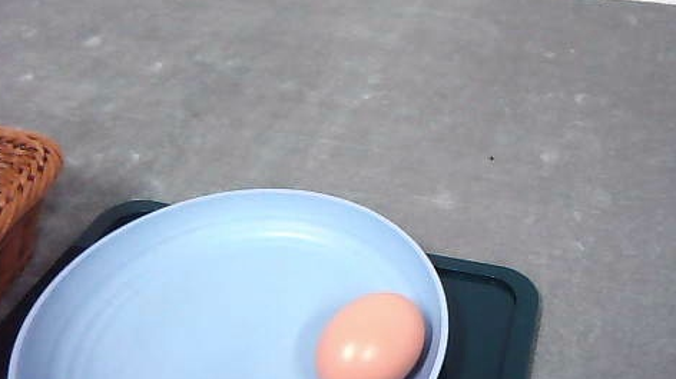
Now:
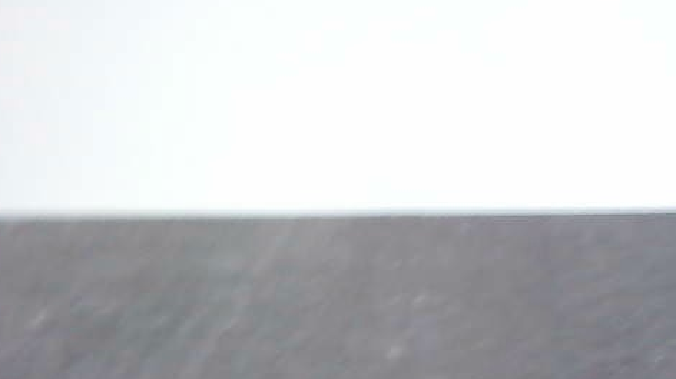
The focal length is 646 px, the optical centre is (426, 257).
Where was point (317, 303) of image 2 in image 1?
[460, 89]
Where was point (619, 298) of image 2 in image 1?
out of view
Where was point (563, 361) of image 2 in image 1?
out of view
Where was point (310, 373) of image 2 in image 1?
[454, 167]
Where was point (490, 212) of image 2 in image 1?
[667, 4]
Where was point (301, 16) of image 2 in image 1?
out of view
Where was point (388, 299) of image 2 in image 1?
[543, 94]
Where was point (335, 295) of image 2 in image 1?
[481, 82]
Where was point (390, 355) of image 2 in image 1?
[545, 159]
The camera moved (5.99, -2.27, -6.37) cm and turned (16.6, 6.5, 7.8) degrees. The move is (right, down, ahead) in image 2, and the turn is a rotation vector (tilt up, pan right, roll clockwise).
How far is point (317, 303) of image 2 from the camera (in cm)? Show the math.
Same point in image 1: (460, 89)
Lens distortion: small
Without the rotation = (460, 89) rotated by (-16.6, -6.5, -7.8) degrees = (377, 281)
Shift in x = 377 - 317 = 60 px
Pixels from centre = 377 - 426 = -49 px
Depth = (focal length * move right - pixels from centre * move ahead) / shift = (646 * 5.99 - (-49) * (-6.37)) / 60 = (3869.54 - 312.13) / 60 = 3557.41 / 60 = 59.3 cm
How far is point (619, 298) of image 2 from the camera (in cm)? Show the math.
Same point in image 1: out of view, so can't triangulate
Estimated depth: about 59.6 cm
